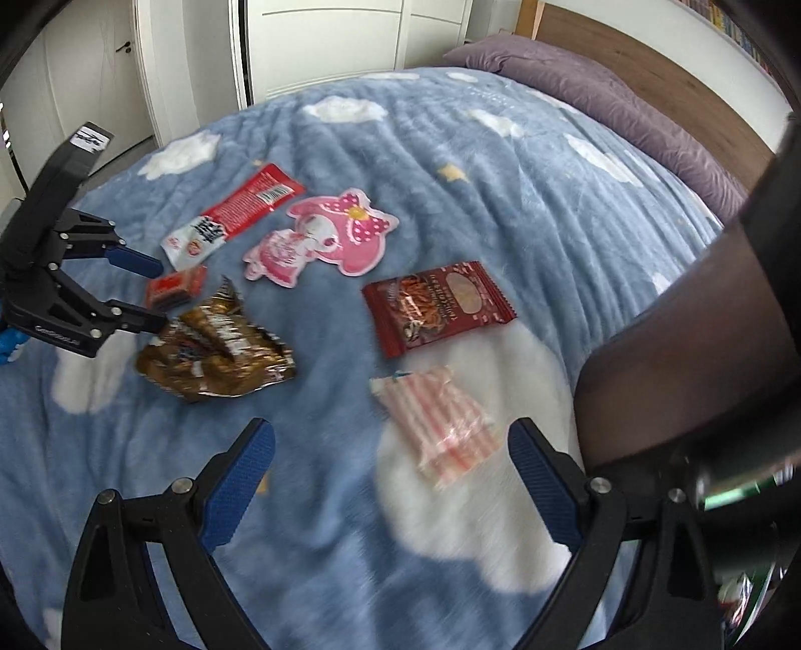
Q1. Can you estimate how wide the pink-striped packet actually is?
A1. 0.042 m.

